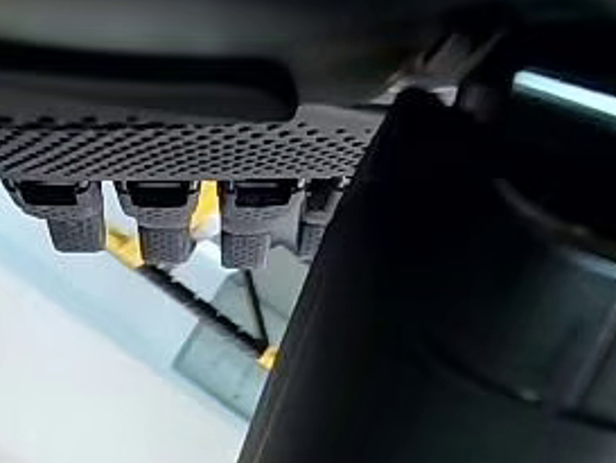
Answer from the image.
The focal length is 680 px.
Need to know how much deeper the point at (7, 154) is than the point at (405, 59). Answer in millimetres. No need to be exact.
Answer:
37 millimeters.
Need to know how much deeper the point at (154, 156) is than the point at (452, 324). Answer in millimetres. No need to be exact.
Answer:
37 millimeters.
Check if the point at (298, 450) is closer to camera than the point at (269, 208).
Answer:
Yep.
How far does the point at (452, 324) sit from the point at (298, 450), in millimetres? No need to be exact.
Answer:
18 millimeters.
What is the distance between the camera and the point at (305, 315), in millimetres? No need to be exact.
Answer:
66 millimeters.
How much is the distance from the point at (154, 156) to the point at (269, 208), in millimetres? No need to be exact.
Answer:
50 millimeters.
